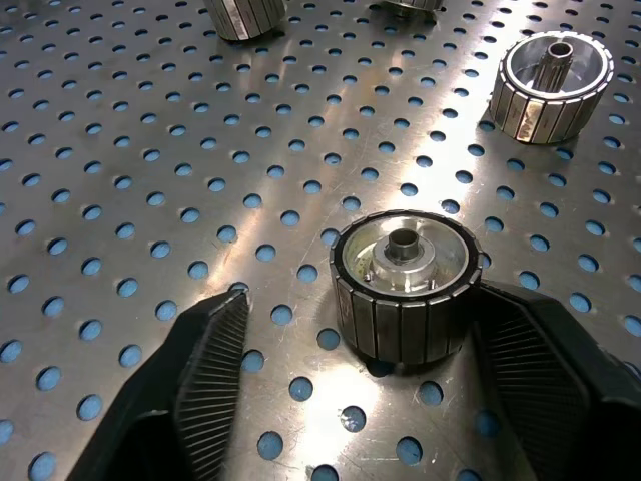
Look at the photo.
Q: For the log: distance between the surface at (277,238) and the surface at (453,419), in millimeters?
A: Close to 71 millimeters.
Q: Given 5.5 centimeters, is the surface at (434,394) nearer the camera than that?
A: No
